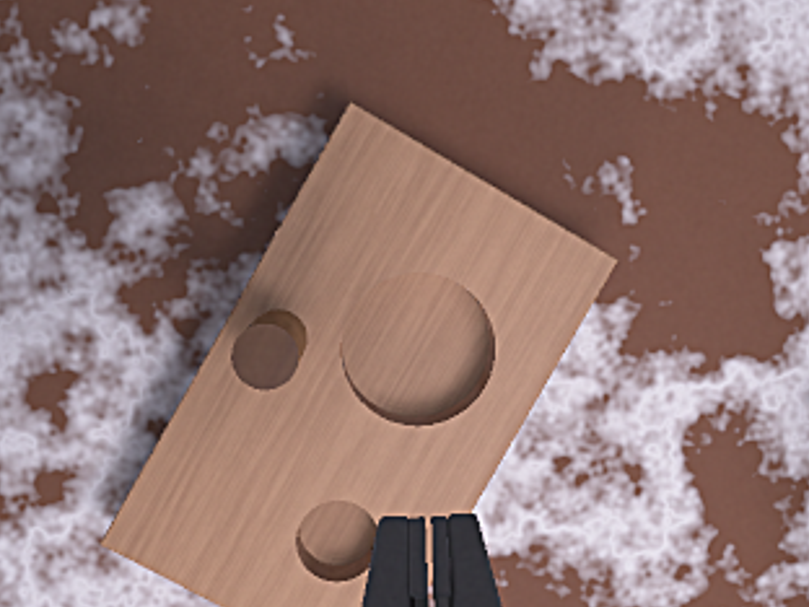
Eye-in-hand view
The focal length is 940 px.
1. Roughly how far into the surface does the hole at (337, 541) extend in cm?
1.4
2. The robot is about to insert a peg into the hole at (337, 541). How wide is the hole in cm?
2.5
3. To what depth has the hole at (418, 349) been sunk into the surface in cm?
1.3
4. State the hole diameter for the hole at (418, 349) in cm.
4.6
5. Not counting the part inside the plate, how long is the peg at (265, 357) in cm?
3.9
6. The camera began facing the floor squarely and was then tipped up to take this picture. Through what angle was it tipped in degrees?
6
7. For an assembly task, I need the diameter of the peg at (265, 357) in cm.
1.7
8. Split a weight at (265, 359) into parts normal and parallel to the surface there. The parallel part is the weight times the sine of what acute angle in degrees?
0
